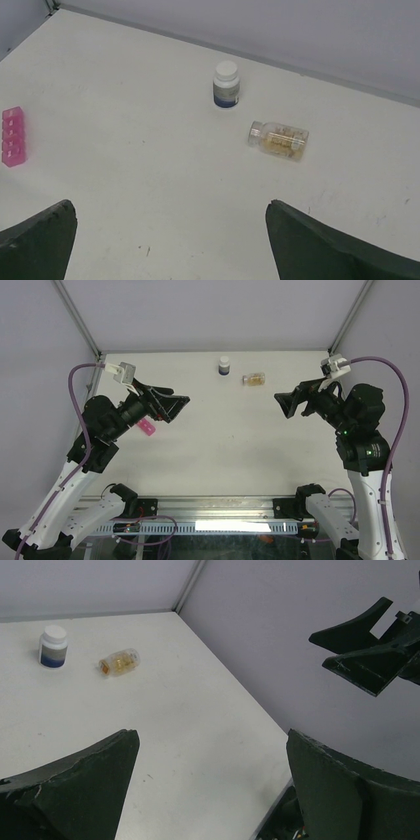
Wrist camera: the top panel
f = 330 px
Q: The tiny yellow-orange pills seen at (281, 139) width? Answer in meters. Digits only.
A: 0.052
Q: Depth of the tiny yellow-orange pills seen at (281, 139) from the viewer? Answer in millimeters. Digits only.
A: 553
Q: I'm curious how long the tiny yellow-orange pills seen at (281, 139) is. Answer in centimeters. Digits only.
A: 9.7
